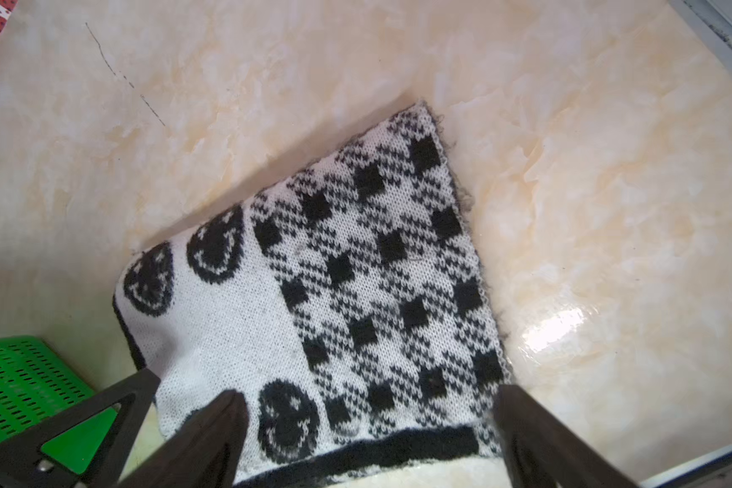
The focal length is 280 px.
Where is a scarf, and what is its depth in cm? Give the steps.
Position in the image: (311, 285)
Opposite edges: (266, 188), (362, 477)
Apparent span = √((362 - 266)² + (477 - 188)²) = 305 px
Real span ≈ 22.1 cm
Distance = focal length × real span / apparent span = 280 × 22.1 / 305 = 20.3 cm
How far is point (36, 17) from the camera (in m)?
0.327
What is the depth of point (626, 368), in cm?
19.6
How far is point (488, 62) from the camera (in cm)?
20.7
